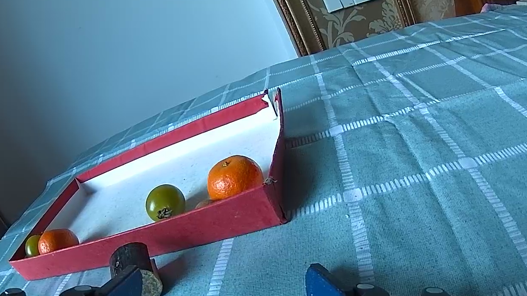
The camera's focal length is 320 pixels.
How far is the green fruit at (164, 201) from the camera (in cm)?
28.8
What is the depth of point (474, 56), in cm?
28.5
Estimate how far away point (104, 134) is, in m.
0.95
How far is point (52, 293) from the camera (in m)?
0.28
